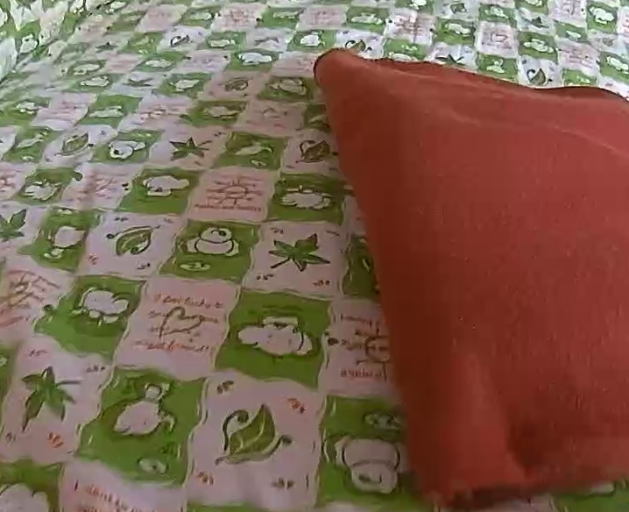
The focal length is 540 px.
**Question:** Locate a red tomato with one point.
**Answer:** I can't spot any red tomato.

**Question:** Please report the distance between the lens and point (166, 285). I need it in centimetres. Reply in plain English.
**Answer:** Point (166, 285) has a depth from the camera of 22.3 centimeters.

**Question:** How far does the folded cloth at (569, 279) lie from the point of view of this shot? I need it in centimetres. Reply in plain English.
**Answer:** From where the picture was taken, the folded cloth at (569, 279) is about 18.3 centimeters away.

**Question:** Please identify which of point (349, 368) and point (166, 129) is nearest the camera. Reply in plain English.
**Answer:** Checking point (349, 368) against point (166, 129), the one with less depth is point (349, 368).

